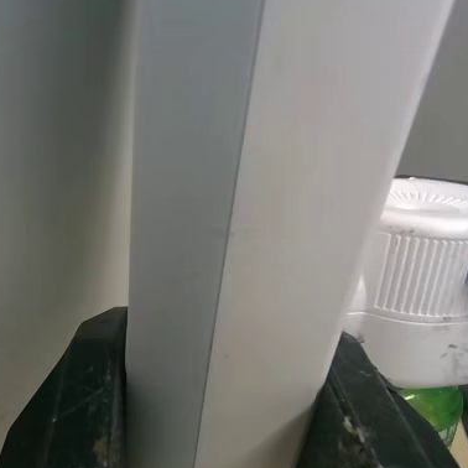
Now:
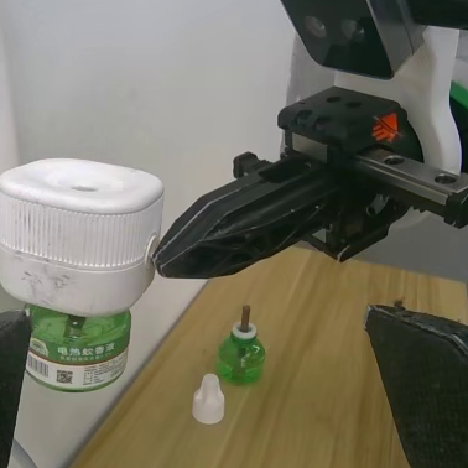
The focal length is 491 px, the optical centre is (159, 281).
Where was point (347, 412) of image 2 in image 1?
out of view
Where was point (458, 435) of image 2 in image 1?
on the gripper
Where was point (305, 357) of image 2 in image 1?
hidden
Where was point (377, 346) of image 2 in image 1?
on the gripper
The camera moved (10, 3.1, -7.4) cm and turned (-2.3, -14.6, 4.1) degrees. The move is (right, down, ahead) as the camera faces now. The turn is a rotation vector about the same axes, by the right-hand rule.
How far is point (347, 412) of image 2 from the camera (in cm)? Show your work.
In image 1: out of view, so can't triangulate
Depth: about 42.2 cm
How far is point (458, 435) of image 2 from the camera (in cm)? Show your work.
In image 1: it moves with the camera, so can't triangulate
Depth: about 7.2 cm
